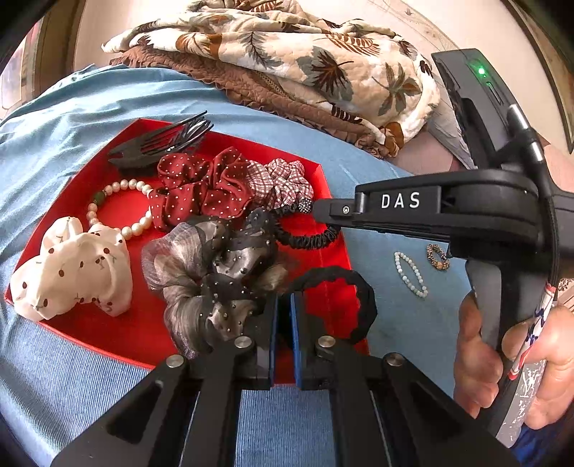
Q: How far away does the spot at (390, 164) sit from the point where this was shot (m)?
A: About 0.526 m.
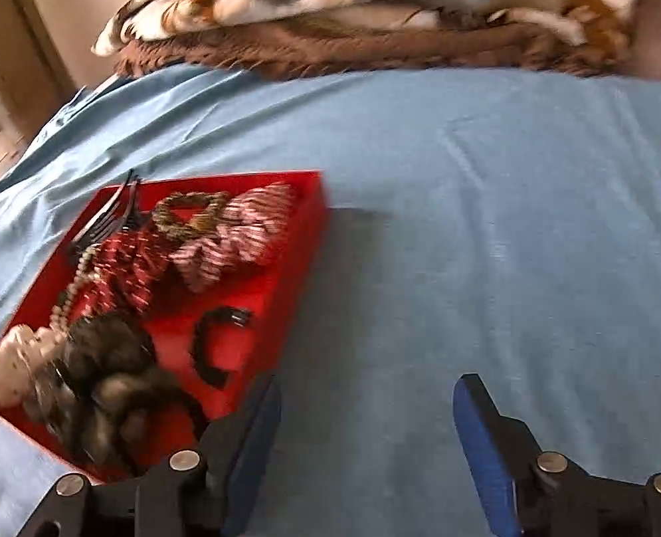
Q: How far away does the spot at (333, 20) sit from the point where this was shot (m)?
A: About 0.439 m.
